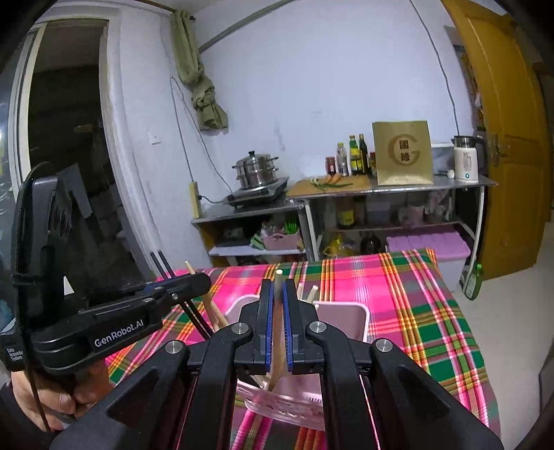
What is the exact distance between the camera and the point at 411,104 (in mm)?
996

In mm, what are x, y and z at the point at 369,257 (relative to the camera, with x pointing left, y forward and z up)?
(-230, 485, -61)

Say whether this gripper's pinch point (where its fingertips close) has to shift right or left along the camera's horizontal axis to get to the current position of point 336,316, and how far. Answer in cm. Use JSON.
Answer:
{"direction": "right", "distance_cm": 6.1}

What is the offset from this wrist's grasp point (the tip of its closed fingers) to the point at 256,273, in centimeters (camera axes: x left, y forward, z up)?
(5.1, 41.0, -7.0)

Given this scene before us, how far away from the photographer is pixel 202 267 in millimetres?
1403

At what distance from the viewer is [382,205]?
1.237 m

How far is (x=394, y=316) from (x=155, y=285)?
0.351 m

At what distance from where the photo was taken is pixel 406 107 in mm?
1019

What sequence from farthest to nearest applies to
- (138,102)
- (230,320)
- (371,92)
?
(371,92)
(138,102)
(230,320)

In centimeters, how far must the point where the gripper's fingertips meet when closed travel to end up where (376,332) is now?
25.6

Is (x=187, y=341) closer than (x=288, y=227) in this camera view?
Yes

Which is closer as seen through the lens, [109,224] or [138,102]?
[138,102]

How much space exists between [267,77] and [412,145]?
3.542 ft

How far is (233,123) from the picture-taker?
1.448 m

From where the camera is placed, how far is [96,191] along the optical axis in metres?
2.126

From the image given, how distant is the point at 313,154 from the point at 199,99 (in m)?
0.931

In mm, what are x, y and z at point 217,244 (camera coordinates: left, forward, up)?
(408, 1459, -87)

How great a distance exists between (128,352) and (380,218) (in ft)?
4.671

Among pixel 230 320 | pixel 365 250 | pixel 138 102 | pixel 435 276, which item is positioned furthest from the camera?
pixel 365 250

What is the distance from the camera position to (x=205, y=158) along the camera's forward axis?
142.7 cm

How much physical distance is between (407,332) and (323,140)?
1.310 metres

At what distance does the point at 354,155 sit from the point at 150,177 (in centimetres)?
124.4

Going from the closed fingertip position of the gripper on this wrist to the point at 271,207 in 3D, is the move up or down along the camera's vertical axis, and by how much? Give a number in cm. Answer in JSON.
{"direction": "up", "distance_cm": 16.8}

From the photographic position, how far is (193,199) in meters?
1.286

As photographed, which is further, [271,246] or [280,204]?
[271,246]

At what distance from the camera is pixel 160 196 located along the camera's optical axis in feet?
3.567

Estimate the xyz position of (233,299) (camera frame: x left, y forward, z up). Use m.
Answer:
(0.095, 0.460, -0.152)
